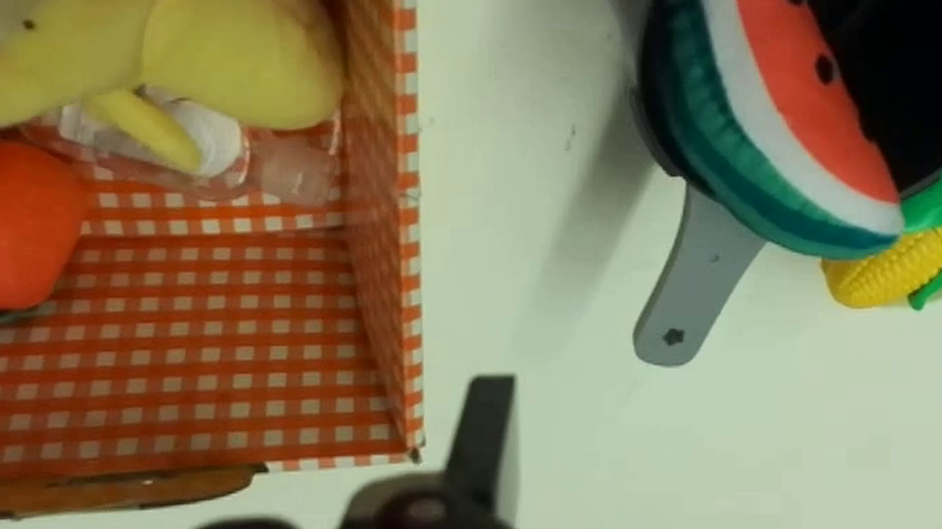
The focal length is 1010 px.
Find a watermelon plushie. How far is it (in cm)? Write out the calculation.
Position in the image: (776, 149)
Edge pixels: (660, 114), (834, 56)
Size in pixels = √((834 - 660)² + (114 - 56)²) = 183 px
Real size ≈ 4.9 cm
Depth = focal length · real size / size in pixels = 1010 · 4.9 / 183 = 27.0 cm
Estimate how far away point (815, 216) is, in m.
0.274
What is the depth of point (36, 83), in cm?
21.6
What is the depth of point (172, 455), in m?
0.302
